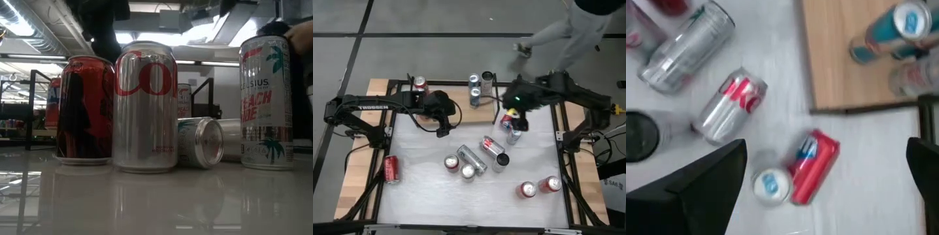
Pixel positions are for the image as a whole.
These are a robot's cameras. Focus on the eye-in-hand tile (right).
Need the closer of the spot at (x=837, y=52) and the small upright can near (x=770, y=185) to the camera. The small upright can near (x=770, y=185)
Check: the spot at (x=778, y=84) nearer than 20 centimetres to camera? Nope
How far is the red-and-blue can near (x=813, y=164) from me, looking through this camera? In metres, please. 0.361 metres
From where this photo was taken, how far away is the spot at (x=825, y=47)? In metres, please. 0.382 metres
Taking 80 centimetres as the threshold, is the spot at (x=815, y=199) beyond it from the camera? Nope
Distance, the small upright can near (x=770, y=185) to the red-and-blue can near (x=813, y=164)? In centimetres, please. 10.1 centimetres
